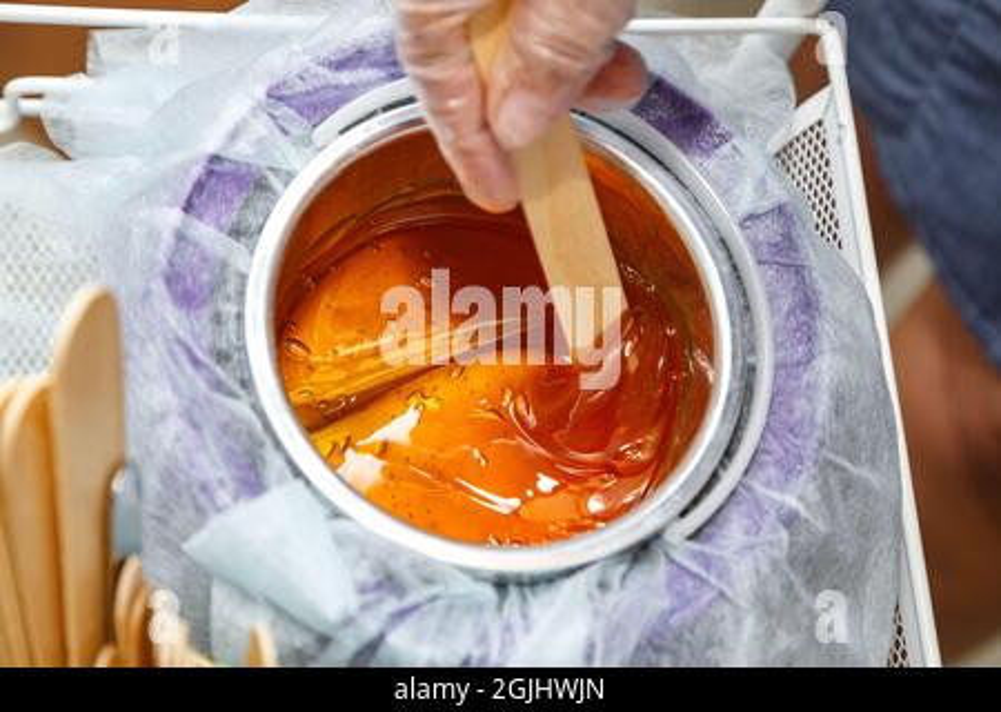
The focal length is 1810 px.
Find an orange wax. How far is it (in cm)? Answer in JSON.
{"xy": [483, 408], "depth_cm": 40.2}
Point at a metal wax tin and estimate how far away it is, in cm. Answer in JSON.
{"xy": [712, 274], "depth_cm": 36.9}
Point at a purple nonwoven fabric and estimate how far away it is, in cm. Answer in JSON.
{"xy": [414, 597], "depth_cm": 33.7}
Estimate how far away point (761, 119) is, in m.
0.41
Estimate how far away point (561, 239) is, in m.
0.36
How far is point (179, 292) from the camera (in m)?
0.35
